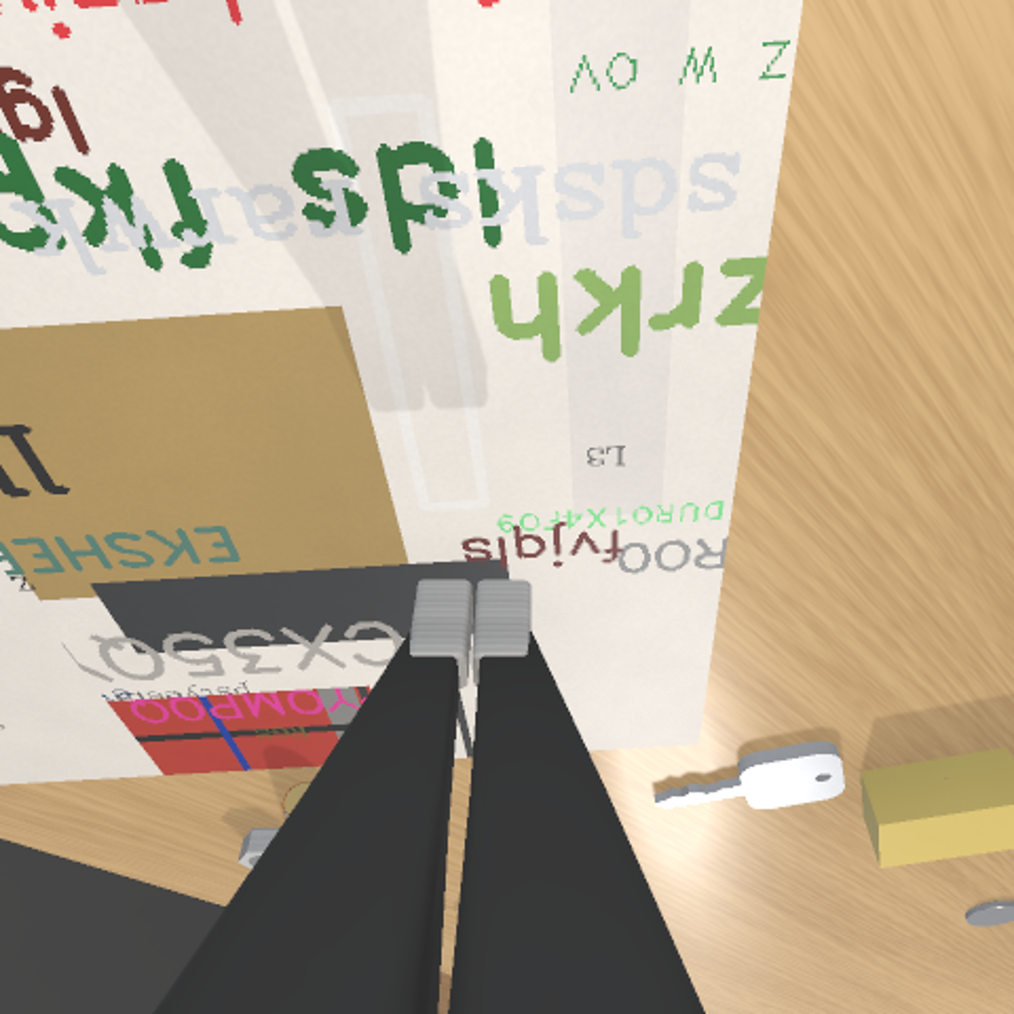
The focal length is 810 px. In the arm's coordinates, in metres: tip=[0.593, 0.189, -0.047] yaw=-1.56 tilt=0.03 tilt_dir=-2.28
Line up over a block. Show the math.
Block: at (945, 808)
Spot straight below the gripper: (478, 527)
Offset right in the image ~ 0.111 m
Offset up in the image ~ -0.088 m
Image right, in the arm's axes = (cos(yaw), sin(yaw)) = (cos(-1.56), sin(-1.56)) = (0.011, -1.000)
Image up, in the arm's axes = (-sin(yaw), cos(yaw)) = (1.000, 0.011)
Move = offset right * image right + offset up * image up = 0.111 * (0.011, -1.000) + (-0.088) * (1.000, 0.011) = (-0.087, -0.112) m
New position = tip + move = (0.593, 0.189) + (-0.087, -0.112) = (0.506, 0.077) m
Distance to move = sqrt((-0.087)**2 + (-0.112)**2) = 0.142 m
Already lined up (within 0.02 m)? 0.142 >= 0.02, so no
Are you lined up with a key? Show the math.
Key: at (772, 778)
Spot straight below the gripper: (478, 527)
Offset right in the image ~ 0.070 m
Offset up in the image ~ -0.089 m
Image right, in the arm's axes = (cos(yaw), sin(yaw)) = (cos(-1.56), sin(-1.56)) = (0.011, -1.000)
Image up, in the arm's axes = (-sin(yaw), cos(yaw)) = (1.000, 0.011)
Move = offset right * image right + offset up * image up = 0.070 * (0.011, -1.000) + (-0.089) * (1.000, 0.011) = (-0.088, -0.071) m
New position = tip + move = (0.593, 0.189) + (-0.088, -0.071) = (0.505, 0.118) m
Distance to move = sqrt((-0.088)**2 + (-0.071)**2) = 0.113 m
Lined up (within 0.02 m)? 0.113 >= 0.02, so no
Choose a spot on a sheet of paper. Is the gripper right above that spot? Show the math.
Sheet of paper: at (298, 362)
Spot straight below the gripper: (478, 527)
Offset right in the image ~ -0.025 m
Offset up in the image ~ 0.035 m
Image right, in the arm's axes = (cos(yaw), sin(yaw)) = (cos(-1.56), sin(-1.56)) = (0.011, -1.000)
Image up, in the arm's axes = (-sin(yaw), cos(yaw)) = (1.000, 0.011)
Move = offset right * image right + offset up * image up = -0.025 * (0.011, -1.000) + 0.035 * (1.000, 0.011) = (0.035, 0.025) m
New position = tip + move = (0.593, 0.189) + (0.035, 0.025) = (0.628, 0.214) m
Distance to move = sqrt(0.035**2 + 0.025**2) = 0.043 m
Lined up (within 0.02 m)? 0.043 >= 0.02, so no
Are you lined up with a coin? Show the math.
Coin: at (993, 913)
Spot straight below the gripper: (478, 527)
Offset right in the image ~ 0.169 m
Offset up in the image ~ -0.193 m
Image right, in the arm's axes = (cos(yaw), sin(yaw)) = (cos(-1.56), sin(-1.56)) = (0.011, -1.000)
Image up, in the arm's axes = (-sin(yaw), cos(yaw)) = (1.000, 0.011)
Move = offset right * image right + offset up * image up = 0.169 * (0.011, -1.000) + (-0.193) * (1.000, 0.011) = (-0.191, -0.171) m
New position = tip + move = (0.593, 0.189) + (-0.191, -0.171) = (0.402, 0.018) m
Distance to move = sqrt((-0.191)**2 + (-0.171)**2) = 0.256 m
Lined up (within 0.02 m)? 0.256 >= 0.02, so no
